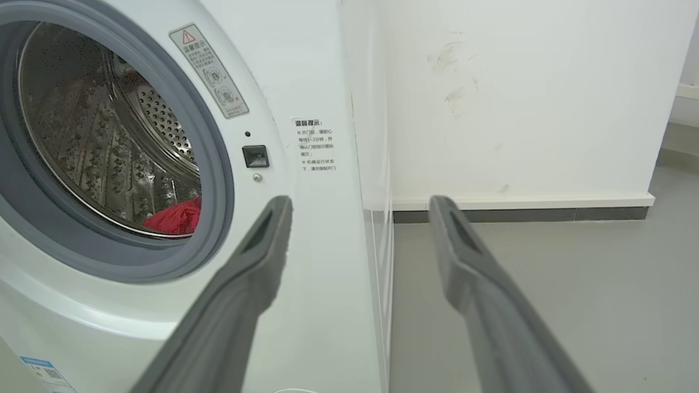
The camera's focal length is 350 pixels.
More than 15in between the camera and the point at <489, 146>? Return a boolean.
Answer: True
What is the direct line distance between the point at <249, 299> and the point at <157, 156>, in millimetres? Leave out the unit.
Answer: 792
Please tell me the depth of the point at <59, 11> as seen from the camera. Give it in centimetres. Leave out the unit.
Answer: 28.4
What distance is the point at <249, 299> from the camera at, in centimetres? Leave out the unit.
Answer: 7.9
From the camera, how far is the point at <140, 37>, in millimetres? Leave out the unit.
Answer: 290
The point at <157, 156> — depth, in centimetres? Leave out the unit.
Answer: 75.7
